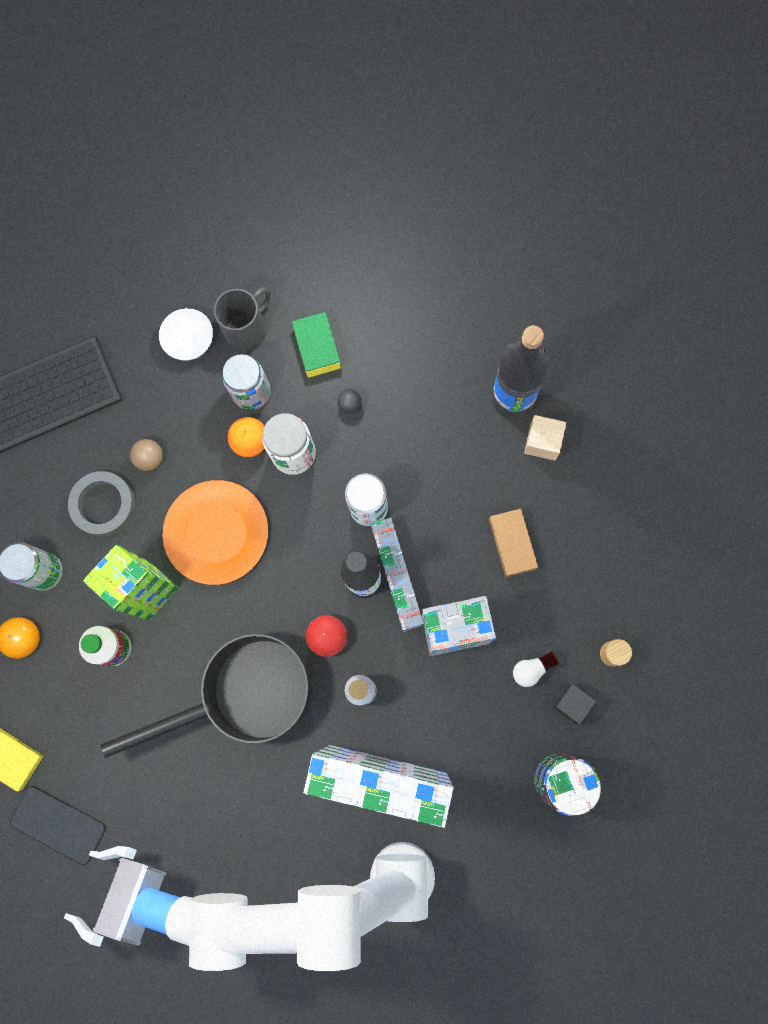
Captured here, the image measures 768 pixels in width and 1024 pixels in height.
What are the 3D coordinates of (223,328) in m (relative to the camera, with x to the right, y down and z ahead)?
(-0.274, -0.313, 1.675)

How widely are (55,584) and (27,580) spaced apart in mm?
104

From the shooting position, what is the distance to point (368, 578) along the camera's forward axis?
1.516 meters

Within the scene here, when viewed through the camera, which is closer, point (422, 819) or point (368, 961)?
point (422, 819)

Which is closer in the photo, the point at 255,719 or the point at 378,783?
the point at 378,783

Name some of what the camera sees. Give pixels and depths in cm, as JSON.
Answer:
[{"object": "box", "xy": [458, 625], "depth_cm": 149.4}, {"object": "jar", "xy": [246, 382], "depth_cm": 163.8}]

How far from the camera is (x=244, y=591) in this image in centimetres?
168.0

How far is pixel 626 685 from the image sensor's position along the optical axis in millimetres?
1630

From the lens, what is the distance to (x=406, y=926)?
1569 mm

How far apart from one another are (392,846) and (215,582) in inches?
20.53

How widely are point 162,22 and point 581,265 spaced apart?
3.082 feet

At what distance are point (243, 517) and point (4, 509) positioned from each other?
0.423 metres

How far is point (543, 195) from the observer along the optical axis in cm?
180.3

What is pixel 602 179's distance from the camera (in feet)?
5.925

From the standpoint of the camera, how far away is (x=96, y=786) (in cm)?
162.6

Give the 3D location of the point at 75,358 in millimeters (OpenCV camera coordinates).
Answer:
(-552, -275, 1756)

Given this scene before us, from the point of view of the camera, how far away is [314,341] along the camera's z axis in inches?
67.86

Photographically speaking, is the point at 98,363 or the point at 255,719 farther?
the point at 98,363
